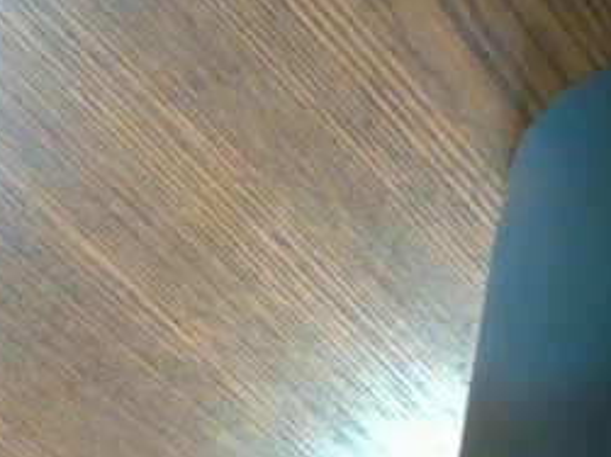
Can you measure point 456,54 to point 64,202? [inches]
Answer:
4.1
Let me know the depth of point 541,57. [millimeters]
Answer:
163
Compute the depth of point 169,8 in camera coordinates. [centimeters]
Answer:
17.9
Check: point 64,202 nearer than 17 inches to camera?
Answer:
Yes
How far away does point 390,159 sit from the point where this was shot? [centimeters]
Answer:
18.2
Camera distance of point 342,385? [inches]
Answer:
8.5
